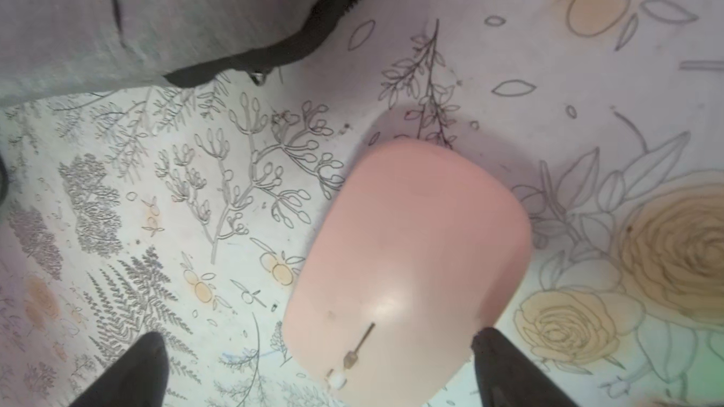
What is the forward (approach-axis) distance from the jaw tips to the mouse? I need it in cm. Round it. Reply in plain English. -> The forward offset of the mouse from the gripper's fingertips along the tool axis is 2 cm.
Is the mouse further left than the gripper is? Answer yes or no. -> no
